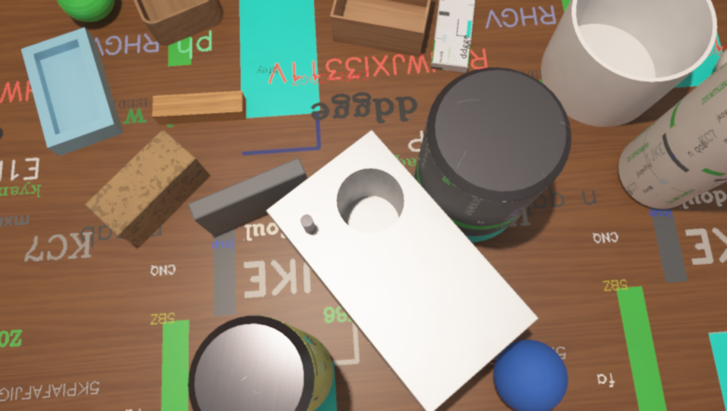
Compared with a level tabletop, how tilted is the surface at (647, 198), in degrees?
90

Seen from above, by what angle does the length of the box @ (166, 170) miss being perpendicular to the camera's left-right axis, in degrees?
44

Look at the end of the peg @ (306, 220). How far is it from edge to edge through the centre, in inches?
0.3

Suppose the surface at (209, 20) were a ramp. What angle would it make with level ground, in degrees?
90

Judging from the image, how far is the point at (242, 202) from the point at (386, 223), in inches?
3.8

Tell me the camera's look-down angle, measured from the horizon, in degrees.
75

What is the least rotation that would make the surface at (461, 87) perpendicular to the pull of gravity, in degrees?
1

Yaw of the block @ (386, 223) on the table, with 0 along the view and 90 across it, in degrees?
37

